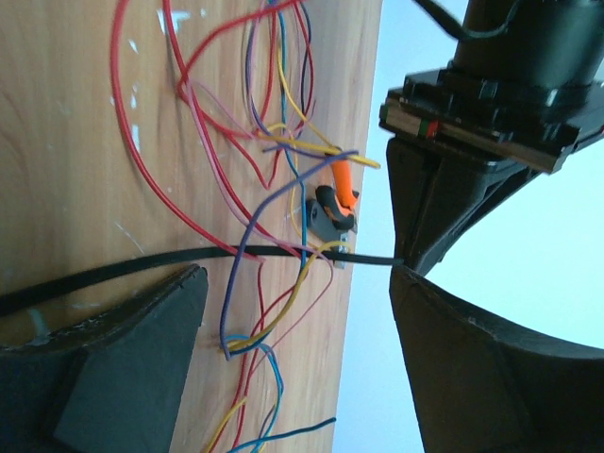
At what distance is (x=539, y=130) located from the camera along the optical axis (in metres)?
0.131

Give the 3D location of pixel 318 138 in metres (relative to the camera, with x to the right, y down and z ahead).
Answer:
(0.016, -0.071, 0.305)

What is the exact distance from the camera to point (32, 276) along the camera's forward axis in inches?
3.39

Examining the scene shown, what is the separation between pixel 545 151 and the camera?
128 mm

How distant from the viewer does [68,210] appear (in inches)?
3.66

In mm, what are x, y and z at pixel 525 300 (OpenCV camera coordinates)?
(339, 115, 546)

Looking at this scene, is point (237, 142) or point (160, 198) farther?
point (237, 142)

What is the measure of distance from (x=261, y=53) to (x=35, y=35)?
0.400 feet

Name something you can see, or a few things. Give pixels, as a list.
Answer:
- wires (274, 142)
- zip tie (151, 260)

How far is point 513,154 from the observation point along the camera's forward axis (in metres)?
0.137

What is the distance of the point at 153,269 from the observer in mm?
128

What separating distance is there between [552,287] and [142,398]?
0.606 meters

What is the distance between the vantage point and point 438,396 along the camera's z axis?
9.8 centimetres

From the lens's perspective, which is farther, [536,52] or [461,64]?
[461,64]

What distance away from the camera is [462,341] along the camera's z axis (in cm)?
8.4

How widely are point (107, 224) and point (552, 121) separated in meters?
0.153

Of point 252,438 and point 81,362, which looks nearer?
point 81,362

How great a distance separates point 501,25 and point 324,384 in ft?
1.477
